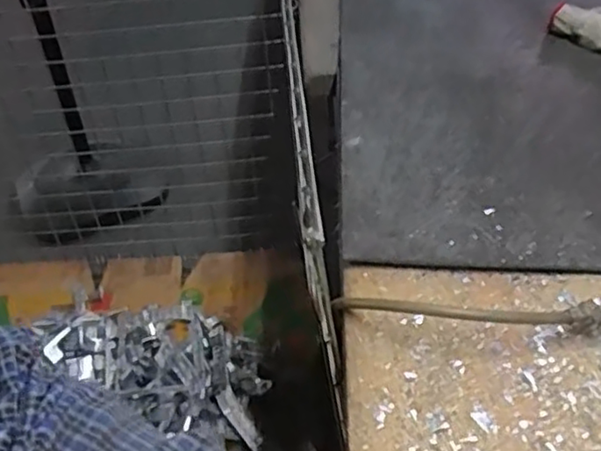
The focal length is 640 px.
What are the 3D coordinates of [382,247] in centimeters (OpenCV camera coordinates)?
(7.2, 1.9, 56.3)

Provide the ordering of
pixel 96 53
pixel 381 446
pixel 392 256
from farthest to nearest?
pixel 96 53 > pixel 392 256 > pixel 381 446

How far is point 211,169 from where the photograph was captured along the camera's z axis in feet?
4.43

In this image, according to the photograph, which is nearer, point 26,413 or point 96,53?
point 26,413

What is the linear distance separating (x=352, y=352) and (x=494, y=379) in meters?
0.10

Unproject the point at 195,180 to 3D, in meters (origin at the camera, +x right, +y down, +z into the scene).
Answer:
(-0.227, -0.099, 1.371)

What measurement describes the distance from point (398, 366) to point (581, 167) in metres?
0.32

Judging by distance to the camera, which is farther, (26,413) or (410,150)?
(410,150)

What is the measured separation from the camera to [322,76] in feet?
2.85

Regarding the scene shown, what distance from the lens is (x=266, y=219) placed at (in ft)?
4.65

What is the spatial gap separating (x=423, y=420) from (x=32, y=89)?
1091mm

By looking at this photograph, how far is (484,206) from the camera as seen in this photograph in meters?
0.60

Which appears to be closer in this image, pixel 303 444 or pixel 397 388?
pixel 397 388

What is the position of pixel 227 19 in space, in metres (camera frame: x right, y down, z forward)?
(-0.132, -0.373, 1.131)

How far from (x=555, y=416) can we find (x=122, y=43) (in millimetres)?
992

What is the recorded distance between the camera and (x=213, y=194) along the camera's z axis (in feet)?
4.58

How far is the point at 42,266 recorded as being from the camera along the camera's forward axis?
1.49m

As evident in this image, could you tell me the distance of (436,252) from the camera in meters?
0.56

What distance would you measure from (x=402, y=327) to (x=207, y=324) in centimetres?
82.0

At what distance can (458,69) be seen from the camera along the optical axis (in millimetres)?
810

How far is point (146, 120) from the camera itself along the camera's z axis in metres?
1.27

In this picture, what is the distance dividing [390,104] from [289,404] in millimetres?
591

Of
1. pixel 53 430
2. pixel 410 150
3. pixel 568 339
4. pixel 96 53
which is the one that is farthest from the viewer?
pixel 96 53
